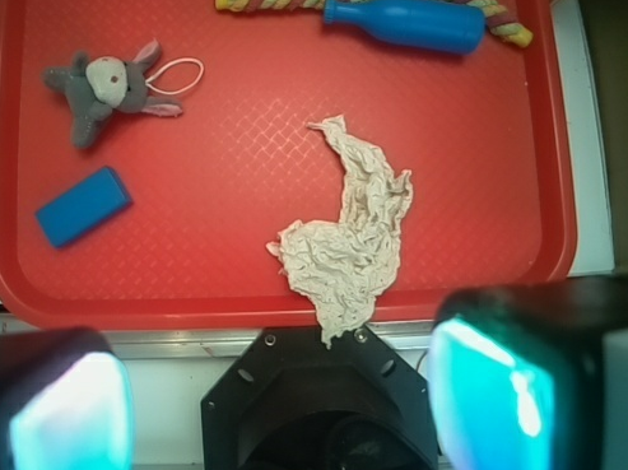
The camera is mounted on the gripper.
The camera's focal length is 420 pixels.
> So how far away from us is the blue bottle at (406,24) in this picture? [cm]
The camera is 27.7 centimeters from the blue bottle at (406,24).
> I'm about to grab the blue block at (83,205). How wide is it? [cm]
Something like 3.1 centimeters.
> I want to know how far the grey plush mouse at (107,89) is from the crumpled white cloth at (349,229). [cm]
Straight line: 18.1 centimeters.
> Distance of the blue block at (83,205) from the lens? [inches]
The camera is 10.9 inches from the blue block at (83,205).
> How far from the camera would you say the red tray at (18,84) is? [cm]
It's roughly 28.9 centimeters from the lens.
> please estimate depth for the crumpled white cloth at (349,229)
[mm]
The depth is 279 millimeters.
